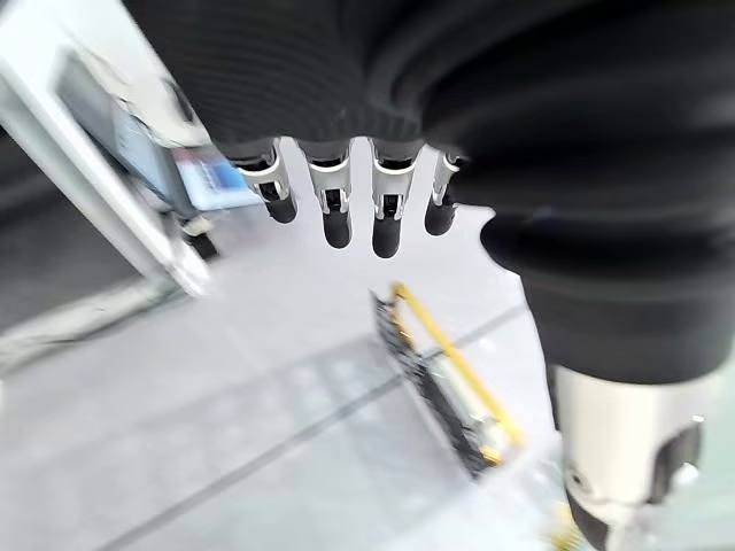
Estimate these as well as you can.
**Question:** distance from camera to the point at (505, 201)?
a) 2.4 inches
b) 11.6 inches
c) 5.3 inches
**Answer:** a

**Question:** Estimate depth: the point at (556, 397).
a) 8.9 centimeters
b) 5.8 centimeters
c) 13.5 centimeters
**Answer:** a

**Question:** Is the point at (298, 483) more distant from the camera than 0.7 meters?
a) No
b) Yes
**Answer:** a

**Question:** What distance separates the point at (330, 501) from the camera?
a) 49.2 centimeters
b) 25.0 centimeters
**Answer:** a

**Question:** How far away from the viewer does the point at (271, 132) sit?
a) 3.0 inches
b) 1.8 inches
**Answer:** a

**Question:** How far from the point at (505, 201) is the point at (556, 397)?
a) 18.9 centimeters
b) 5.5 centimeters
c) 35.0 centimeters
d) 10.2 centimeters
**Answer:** b

